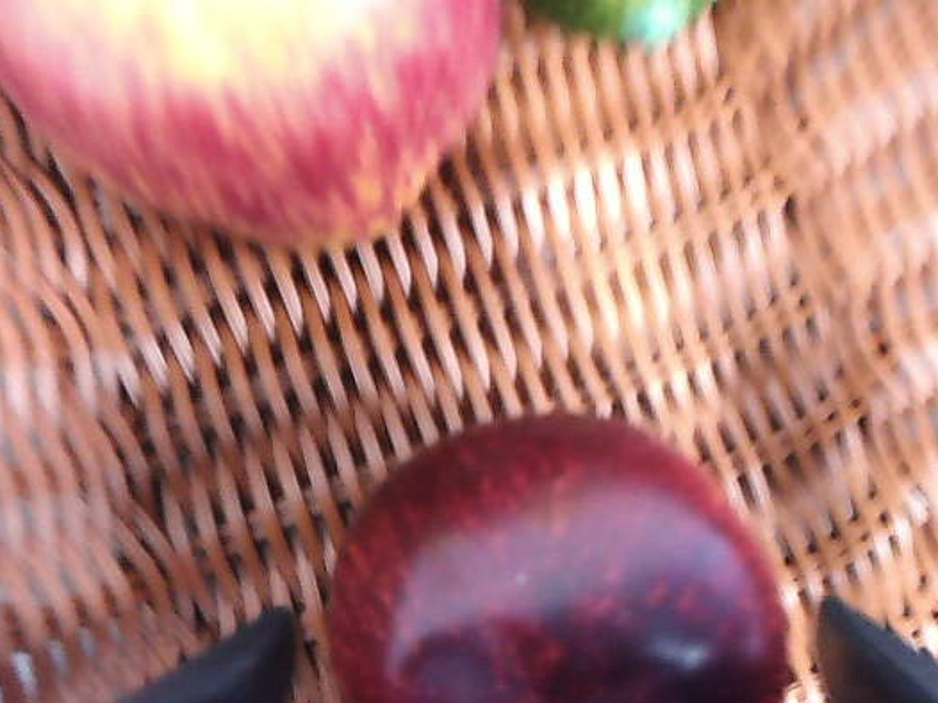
Q: Which side edge of the image, right or left, would the red-and-yellow apple at column 241, row 107 reach first if pushed sideways along the shortest route out?
A: left
Q: If the image were displayed upside down on a monitor, which of the red-and-yellow apple at column 241, row 107 or the plum at column 560, row 634 would a viewer see further up the screen?
A: the plum
Q: Which edge of the image, left or right, should be trimmed inward to remove the plum at column 560, row 634 while keeping the red-and-yellow apple at column 241, row 107?
A: right
